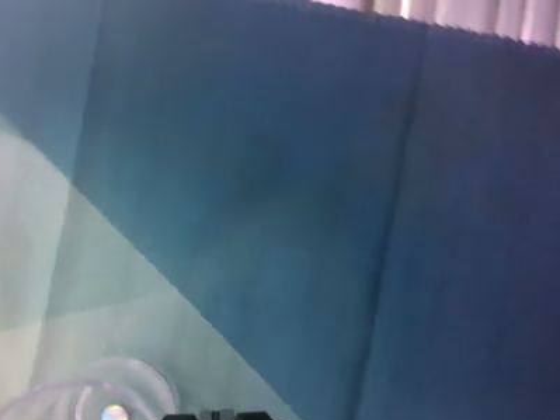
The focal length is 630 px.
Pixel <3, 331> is 0.0 cm above the table.
